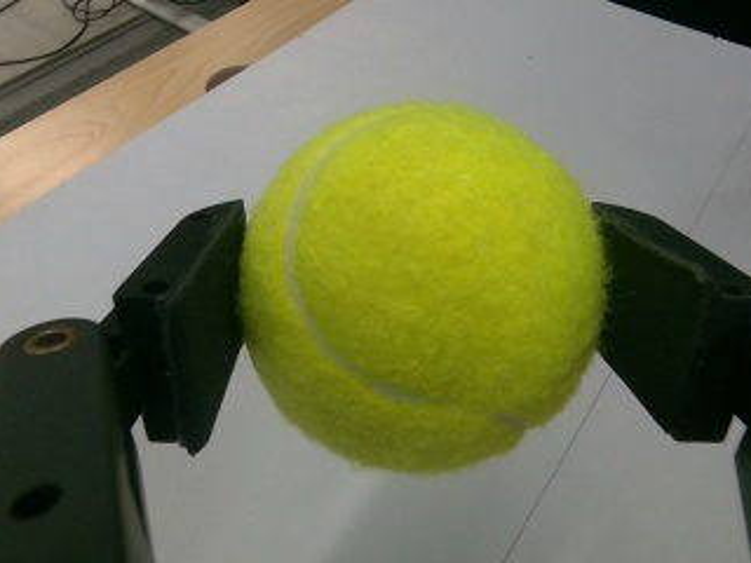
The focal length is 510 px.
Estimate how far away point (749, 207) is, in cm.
28.6
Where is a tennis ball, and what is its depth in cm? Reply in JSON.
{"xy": [425, 273], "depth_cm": 8.2}
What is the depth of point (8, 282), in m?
0.254
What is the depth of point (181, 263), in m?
0.084
